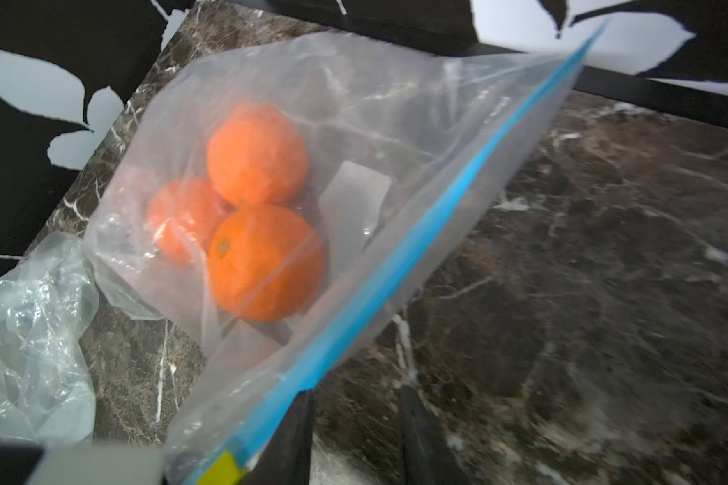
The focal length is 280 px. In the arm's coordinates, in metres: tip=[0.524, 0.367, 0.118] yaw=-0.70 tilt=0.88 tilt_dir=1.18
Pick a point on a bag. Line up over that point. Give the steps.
Bag: pixel (27, 389)
Spot straight below the gripper: (402, 382)
Error right in the picture ≈ -0.376 m
Error up in the picture ≈ -0.019 m
Picture right, in the arm's axes = (cos(yaw), sin(yaw)) = (cos(-0.70), sin(-0.70)) = (0.765, -0.644)
Picture up, in the arm's axes = (-sin(yaw), cos(yaw)) = (0.644, 0.765)
Move = error right × picture right + error up × picture up = -0.376 × (0.765, -0.644) + (-0.019) × (0.644, 0.765) = (-0.300, 0.228) m
Target = tip + move = (0.524, 0.367) + (-0.300, 0.228) = (0.224, 0.595) m
Distance to move = √((-0.300)² + 0.228²) = 0.377 m
Already lined up (within 0.02 m)? 0.377 ≥ 0.02, so no
